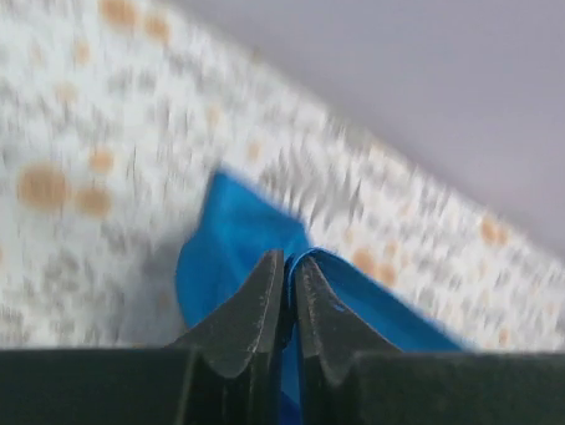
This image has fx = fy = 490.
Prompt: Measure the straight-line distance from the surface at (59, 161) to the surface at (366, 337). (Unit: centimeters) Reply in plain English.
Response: The distance of the surface at (59, 161) from the surface at (366, 337) is about 39.3 cm.

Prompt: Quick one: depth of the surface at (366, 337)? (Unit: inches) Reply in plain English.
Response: The distance from the camera to the surface at (366, 337) is 3.3 in.

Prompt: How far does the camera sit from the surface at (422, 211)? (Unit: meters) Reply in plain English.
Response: The distance between the lens and the surface at (422, 211) is 0.686 m.

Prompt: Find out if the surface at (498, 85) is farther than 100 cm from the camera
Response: No

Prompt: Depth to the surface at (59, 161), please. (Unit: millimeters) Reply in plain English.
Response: The estimated depth of the surface at (59, 161) from the camera is 414 mm.

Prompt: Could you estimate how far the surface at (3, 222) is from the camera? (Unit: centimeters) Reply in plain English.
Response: The surface at (3, 222) has a depth from the camera of 37.8 cm.

